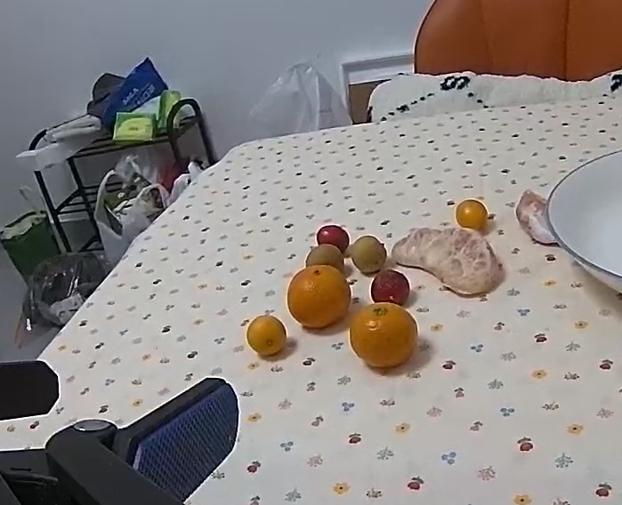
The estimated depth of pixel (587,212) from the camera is 0.44m.
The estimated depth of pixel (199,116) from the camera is 2.18m.
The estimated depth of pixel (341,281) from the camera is 0.43m.
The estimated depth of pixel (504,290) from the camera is 0.42m.
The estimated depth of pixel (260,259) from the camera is 0.55m.
